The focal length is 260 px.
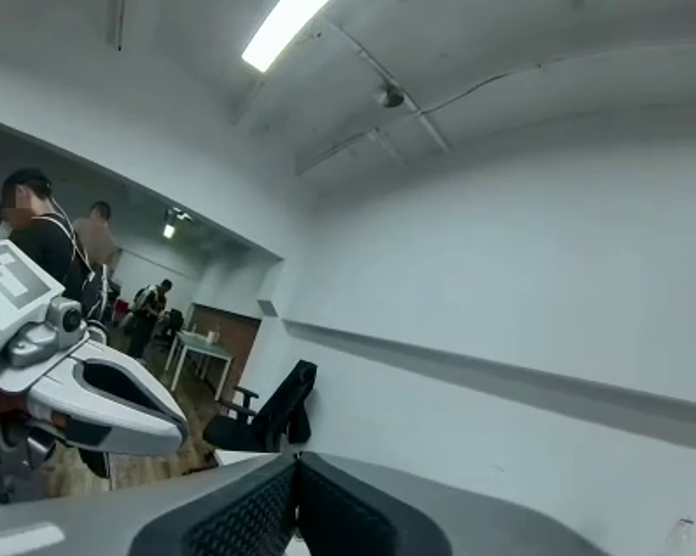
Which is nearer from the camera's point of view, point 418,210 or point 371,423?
point 371,423

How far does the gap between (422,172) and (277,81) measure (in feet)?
4.90

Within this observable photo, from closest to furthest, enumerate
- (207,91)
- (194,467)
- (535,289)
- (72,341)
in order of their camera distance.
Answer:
(72,341), (535,289), (194,467), (207,91)

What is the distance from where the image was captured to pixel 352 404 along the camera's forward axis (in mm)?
1845

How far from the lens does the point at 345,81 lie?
2.01 metres

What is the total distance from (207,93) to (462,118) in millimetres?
2413

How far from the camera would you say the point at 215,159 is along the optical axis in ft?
7.98

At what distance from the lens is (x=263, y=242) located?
9.132ft

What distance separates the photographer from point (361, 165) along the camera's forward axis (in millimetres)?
2724

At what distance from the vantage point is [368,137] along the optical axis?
2.23 metres

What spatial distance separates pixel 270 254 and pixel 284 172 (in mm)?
984

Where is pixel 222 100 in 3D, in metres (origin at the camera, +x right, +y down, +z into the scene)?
(-1.237, -1.950, 2.424)

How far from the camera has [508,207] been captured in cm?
156.9

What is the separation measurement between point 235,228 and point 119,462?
2332 millimetres

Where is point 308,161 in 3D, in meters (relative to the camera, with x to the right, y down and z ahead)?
(-0.416, -1.334, 2.936)

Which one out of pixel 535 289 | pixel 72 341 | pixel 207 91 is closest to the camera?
pixel 72 341

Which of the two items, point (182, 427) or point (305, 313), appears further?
point (305, 313)

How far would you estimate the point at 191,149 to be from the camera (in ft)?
7.41

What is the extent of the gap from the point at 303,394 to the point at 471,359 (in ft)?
4.12

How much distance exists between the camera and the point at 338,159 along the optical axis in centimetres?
273.7

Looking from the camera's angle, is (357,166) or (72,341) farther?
(357,166)

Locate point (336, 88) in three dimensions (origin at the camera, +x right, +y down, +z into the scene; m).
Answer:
(-0.048, -1.628, 2.090)

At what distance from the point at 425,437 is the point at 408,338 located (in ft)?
2.03
